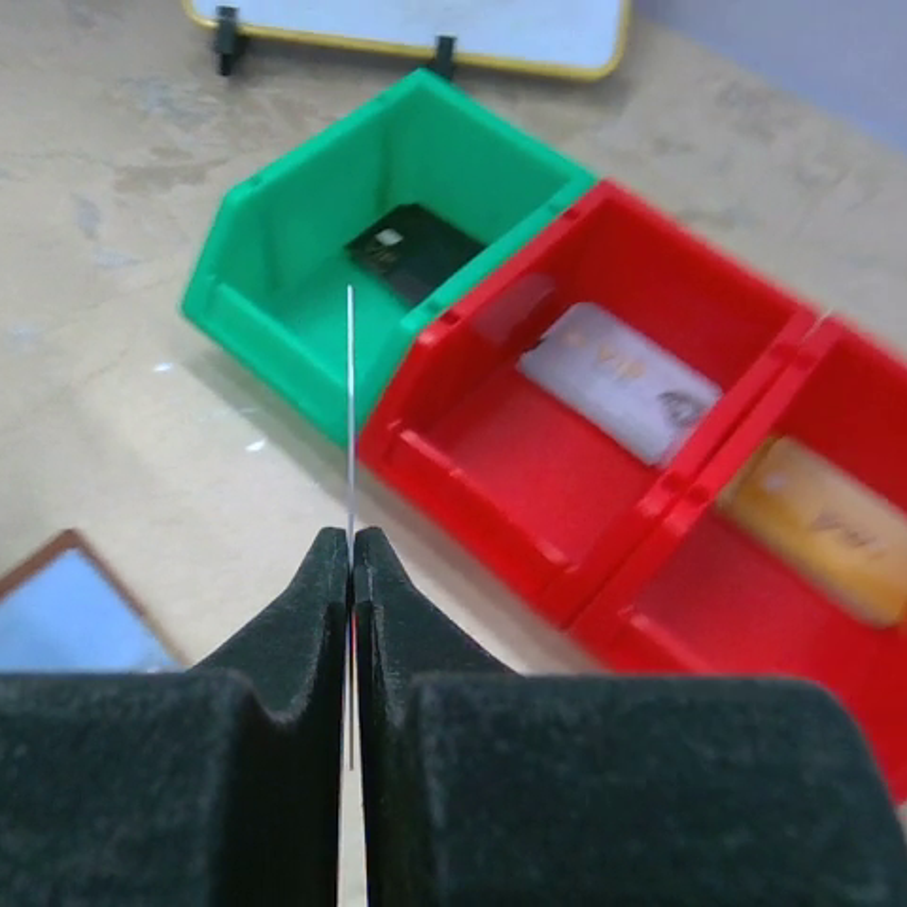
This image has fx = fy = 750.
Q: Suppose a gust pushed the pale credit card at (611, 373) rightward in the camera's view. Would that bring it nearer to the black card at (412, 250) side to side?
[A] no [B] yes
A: [A]
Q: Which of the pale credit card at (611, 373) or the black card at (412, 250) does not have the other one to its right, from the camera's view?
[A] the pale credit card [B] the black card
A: [A]
